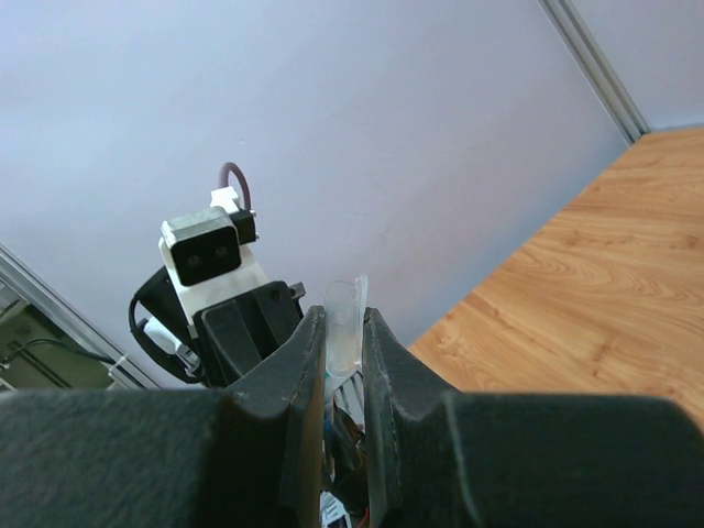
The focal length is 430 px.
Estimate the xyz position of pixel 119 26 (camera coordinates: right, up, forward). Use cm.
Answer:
(-36.7, 37.5, 67.7)

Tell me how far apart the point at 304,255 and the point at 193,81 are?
350 millimetres

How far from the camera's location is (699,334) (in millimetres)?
415

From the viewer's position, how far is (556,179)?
84.3 centimetres

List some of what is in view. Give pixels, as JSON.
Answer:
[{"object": "clear cap", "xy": [341, 325]}]

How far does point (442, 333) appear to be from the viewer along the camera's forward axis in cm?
74.7

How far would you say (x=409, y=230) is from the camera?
32.18 inches

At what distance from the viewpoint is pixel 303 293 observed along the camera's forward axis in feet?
0.963

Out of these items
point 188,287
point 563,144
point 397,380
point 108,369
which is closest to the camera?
point 397,380

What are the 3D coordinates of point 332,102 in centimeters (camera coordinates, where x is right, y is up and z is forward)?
(-2.9, 27.8, 75.1)

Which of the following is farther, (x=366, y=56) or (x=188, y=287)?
(x=366, y=56)

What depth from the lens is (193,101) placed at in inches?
28.18

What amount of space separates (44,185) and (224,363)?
656 millimetres

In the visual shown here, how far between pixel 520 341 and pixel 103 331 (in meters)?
0.703

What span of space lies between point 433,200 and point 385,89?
0.723 ft

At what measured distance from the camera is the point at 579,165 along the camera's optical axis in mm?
844

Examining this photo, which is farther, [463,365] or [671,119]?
[671,119]

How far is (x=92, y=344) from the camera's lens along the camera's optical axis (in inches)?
29.99
